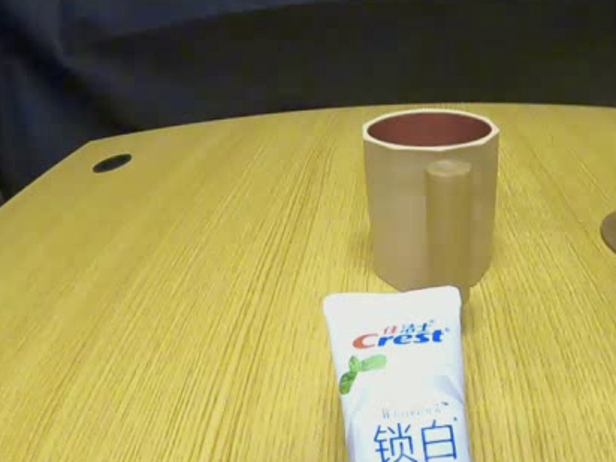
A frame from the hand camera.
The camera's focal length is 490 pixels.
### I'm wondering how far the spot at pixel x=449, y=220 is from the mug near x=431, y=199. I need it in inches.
0.5 inches.

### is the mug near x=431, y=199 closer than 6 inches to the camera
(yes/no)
No.

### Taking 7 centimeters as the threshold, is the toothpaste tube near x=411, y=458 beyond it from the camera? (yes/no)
Yes.

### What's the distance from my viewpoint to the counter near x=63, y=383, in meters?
0.237 meters.

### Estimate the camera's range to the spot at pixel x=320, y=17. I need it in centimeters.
55.4 centimeters.

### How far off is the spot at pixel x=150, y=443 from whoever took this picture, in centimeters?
19.4 centimeters.

